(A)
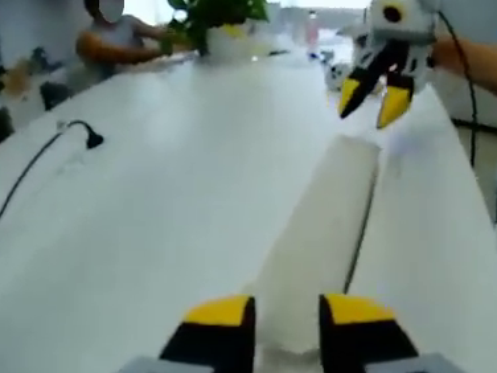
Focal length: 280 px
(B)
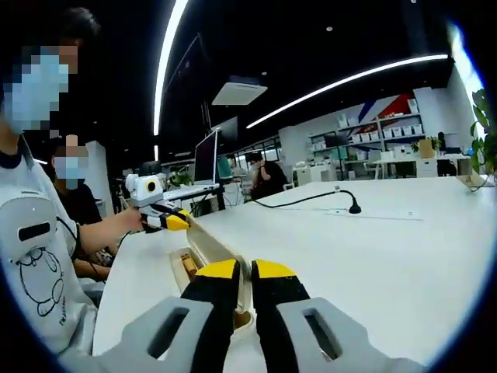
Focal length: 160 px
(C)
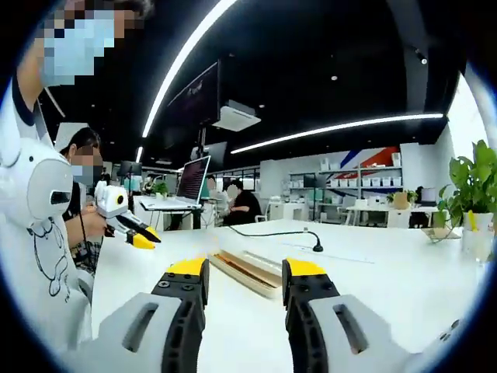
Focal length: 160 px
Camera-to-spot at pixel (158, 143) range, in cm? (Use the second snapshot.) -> 467.2 centimetres
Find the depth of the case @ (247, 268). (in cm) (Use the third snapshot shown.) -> 33.1 centimetres
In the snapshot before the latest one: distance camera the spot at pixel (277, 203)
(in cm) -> 70.2 centimetres
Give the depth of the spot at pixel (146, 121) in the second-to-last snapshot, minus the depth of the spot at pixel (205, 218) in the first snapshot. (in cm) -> 324.1 centimetres
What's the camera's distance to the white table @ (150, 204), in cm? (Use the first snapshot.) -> 29.7 centimetres
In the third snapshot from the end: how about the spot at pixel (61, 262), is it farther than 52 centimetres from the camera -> nope
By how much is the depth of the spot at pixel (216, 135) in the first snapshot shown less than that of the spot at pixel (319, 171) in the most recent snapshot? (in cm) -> 454.8 centimetres
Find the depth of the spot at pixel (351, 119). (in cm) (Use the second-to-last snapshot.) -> 395.2 centimetres
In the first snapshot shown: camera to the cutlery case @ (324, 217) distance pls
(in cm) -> 22.3 centimetres
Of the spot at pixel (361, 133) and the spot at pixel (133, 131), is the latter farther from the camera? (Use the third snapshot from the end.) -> yep
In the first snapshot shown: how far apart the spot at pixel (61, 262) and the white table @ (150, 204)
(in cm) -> 12.4 centimetres
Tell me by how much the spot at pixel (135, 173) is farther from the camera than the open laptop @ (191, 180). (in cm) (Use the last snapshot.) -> 268.8 centimetres
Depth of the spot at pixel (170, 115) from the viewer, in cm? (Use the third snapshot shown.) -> 96.5 centimetres
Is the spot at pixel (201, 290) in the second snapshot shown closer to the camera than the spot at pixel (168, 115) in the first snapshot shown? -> yep
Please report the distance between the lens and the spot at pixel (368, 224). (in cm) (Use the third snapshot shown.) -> 297.9 centimetres
